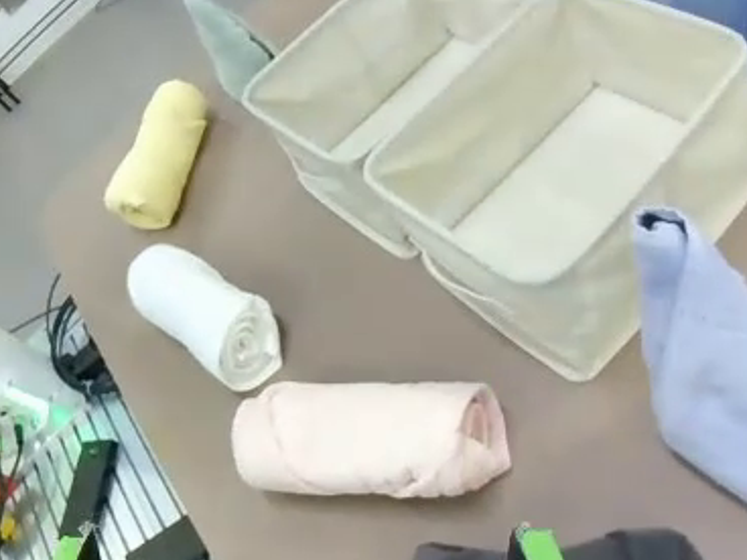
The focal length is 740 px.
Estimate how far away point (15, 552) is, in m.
1.005
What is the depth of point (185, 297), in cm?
73.6
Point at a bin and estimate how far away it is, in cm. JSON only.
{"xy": [609, 104], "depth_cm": 66.8}
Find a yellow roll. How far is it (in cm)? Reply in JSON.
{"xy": [147, 189], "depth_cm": 89.4}
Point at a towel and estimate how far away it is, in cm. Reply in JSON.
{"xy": [741, 408], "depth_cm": 39.9}
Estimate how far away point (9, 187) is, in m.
3.263
